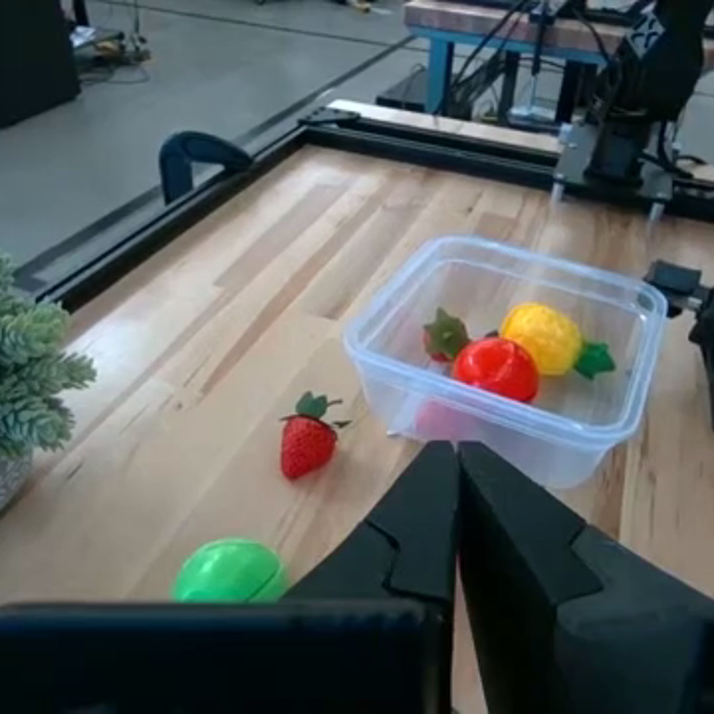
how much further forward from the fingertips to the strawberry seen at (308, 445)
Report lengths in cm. 23.0 cm.
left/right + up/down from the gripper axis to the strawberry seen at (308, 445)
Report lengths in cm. Left by 6.7 cm, then down by 11.3 cm.
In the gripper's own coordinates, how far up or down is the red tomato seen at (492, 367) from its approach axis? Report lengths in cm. Down by 7.9 cm.
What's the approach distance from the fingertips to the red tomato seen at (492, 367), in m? 0.267 m.
